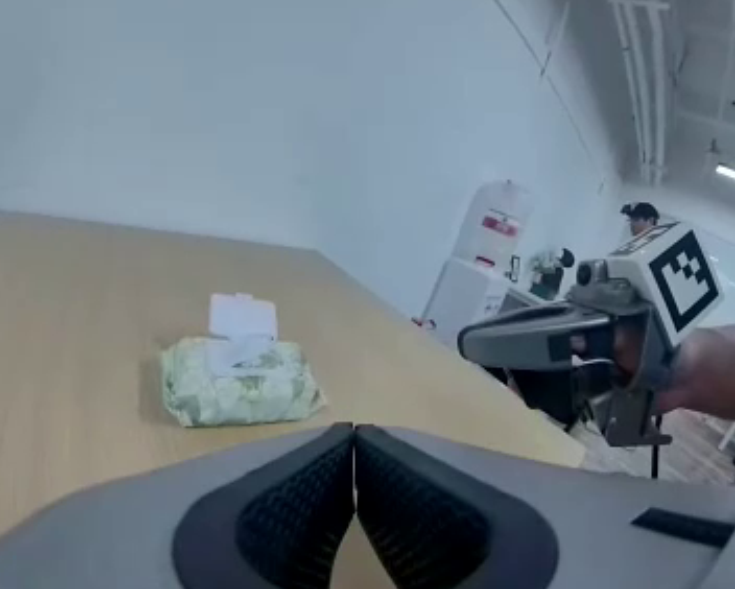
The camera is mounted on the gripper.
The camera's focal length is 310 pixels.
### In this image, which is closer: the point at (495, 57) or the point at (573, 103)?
point at (495, 57)

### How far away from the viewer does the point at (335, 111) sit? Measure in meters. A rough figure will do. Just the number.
1.0

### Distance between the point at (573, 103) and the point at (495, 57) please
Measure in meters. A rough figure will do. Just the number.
1.2

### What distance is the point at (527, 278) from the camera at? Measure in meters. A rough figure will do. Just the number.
2.7

